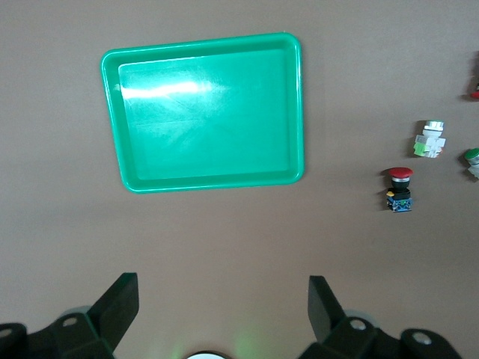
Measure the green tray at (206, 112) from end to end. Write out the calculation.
True span ≈ 33.6 cm
Endpoints: (111, 124), (301, 106)
Span in pixels = √((301 - 111)² + (124 - 106)²) = 191 px
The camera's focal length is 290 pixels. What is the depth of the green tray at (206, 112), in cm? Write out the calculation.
Distance = focal length × true span / span in pixels = 290 × 33.6 / 191 = 51.0 cm
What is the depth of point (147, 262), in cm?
61.4
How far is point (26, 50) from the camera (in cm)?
50.6
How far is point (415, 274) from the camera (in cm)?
59.7
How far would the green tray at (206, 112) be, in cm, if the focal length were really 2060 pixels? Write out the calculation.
Distance = focal length × true span / span in pixels = 2060 × 33.6 / 191 = 362.4 cm
